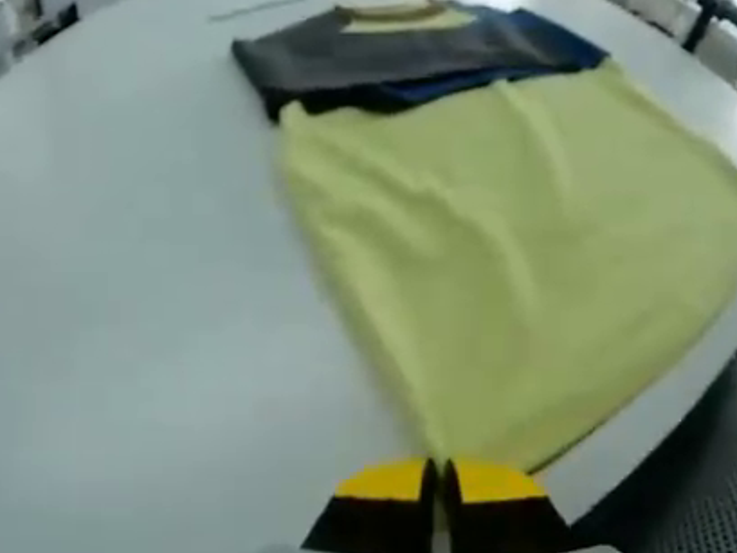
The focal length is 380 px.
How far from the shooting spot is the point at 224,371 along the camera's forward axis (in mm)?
143

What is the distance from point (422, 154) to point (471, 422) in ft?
0.480

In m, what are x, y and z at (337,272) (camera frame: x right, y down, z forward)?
(-0.013, -0.002, 0.166)

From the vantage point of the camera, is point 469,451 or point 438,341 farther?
point 438,341

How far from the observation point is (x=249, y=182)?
199 millimetres

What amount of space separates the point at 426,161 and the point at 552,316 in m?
0.107

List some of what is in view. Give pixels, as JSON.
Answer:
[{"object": "large white tabletop", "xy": [62, 289]}]

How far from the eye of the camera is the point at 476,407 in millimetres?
132

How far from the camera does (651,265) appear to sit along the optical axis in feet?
0.546

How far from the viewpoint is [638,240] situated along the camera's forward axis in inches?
6.87

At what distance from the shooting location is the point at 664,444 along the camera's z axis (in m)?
0.117

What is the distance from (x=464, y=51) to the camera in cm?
28.1

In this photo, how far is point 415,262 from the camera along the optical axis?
169 millimetres

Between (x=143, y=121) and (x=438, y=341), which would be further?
(x=143, y=121)

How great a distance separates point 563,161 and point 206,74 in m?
0.293

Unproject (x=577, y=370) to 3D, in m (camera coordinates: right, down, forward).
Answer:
(0.086, 0.039, 0.139)

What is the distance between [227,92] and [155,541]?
0.929ft

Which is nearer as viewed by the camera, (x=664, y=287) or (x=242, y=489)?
(x=242, y=489)
